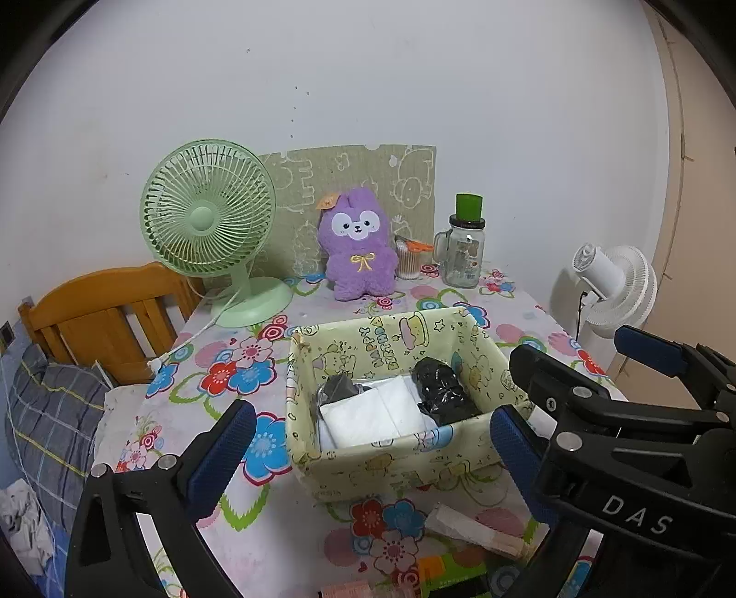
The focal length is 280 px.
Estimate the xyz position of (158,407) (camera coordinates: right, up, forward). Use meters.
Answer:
(-0.303, -0.122, 0.306)

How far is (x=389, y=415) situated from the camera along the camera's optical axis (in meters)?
0.251

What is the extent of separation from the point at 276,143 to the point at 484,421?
1.911ft

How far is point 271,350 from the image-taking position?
415mm

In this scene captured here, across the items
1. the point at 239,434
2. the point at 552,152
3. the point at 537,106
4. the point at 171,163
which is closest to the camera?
the point at 239,434

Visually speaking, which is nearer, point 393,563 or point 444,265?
point 393,563

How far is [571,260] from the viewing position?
72.4 cm

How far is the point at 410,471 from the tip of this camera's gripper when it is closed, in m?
0.115

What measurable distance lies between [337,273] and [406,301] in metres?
0.136

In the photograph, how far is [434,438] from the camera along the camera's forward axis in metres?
0.177

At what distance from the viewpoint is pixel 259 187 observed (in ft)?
1.136

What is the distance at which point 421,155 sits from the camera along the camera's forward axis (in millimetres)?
525

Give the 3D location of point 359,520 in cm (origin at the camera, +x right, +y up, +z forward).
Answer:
(-1.1, -17.7, 20.8)

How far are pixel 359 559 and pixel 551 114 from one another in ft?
3.059

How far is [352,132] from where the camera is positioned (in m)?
0.479

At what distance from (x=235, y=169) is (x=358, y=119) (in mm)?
296

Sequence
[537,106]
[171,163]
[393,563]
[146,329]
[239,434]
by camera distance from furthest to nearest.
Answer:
[146,329], [537,106], [171,163], [393,563], [239,434]

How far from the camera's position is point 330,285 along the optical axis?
1.920 ft

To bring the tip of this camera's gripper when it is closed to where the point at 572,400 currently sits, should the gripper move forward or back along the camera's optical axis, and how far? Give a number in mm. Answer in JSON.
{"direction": "back", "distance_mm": 64}

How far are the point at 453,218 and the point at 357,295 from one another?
0.237 meters

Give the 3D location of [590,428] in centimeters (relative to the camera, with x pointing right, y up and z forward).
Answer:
(6.1, -3.0, 5.8)

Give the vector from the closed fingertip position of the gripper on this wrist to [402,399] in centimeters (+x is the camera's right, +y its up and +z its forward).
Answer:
(3.0, -3.9, 13.0)

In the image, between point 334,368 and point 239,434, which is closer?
point 239,434

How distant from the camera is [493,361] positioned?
25.0 centimetres

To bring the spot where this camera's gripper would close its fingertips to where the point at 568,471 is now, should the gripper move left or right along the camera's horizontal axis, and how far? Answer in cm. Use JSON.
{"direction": "right", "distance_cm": 4.9}

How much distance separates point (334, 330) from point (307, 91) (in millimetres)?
489

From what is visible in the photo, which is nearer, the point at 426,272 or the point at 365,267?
the point at 365,267
